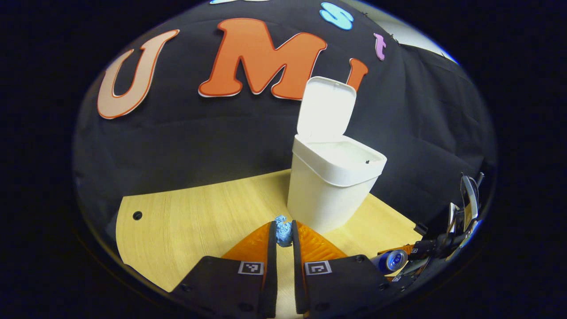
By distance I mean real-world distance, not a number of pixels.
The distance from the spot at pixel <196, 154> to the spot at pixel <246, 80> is 30.1 centimeters.
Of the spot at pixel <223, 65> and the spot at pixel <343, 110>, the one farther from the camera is the spot at pixel <343, 110>.
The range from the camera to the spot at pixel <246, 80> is 32.7 centimeters.
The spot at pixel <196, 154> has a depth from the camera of 39.7 centimeters.
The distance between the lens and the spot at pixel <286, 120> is 49.8 centimeters.
